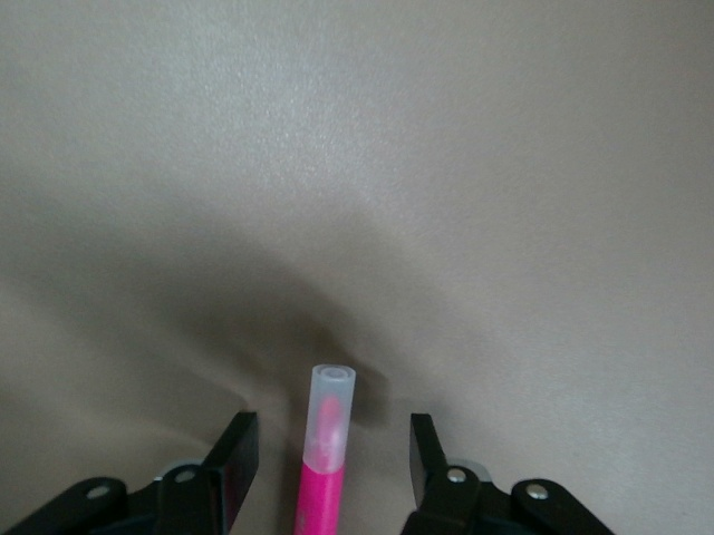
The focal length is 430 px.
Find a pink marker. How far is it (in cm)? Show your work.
Location: (333, 381)
Endpoints: (304, 448), (344, 453)
Size in the image = √((344 - 304)² + (453 - 448)²) = 40 px
Real size ≈ 1.4 cm
Distance = focal length · real size / size in the image = 430 · 1.4 / 40 = 15.1 cm
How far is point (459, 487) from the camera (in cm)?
10.9
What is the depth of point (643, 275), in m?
0.174
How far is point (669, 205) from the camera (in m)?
0.170
